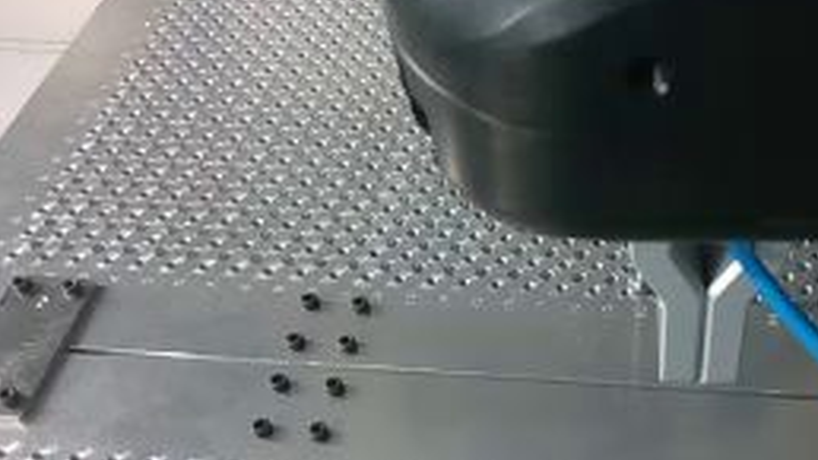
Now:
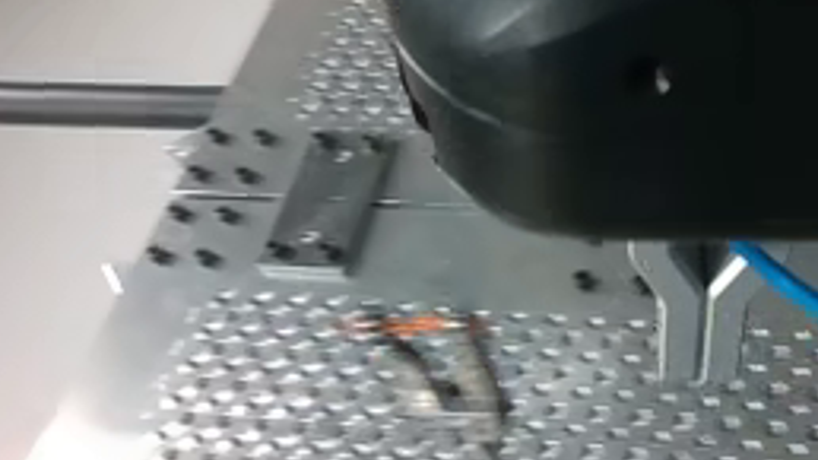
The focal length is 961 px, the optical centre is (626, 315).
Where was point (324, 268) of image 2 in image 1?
[1, 414]
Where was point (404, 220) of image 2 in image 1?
[94, 366]
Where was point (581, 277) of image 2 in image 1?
[259, 426]
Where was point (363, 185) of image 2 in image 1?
[57, 331]
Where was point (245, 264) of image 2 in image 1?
out of view
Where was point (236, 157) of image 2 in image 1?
out of view
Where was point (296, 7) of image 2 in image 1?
[20, 150]
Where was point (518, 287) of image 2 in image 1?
[198, 435]
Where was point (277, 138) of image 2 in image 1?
out of view
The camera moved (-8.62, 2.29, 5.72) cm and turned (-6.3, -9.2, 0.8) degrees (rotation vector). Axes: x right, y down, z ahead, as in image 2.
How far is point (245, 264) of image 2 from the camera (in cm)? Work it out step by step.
In image 1: out of view, so can't triangulate
Depth ≈ 52.4 cm
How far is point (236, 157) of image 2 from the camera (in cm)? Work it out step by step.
In image 1: out of view, so can't triangulate
Depth ≈ 57.2 cm
